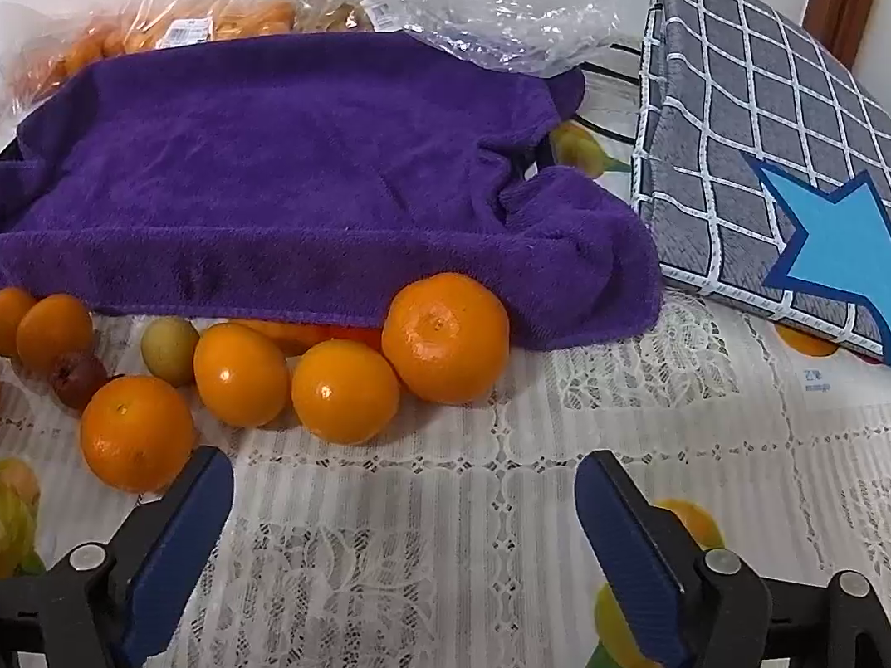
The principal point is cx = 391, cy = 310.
With axes x forward, y left, z up, give the vector in mm that goes from the camera to the blue star.
(193, -229, 34)
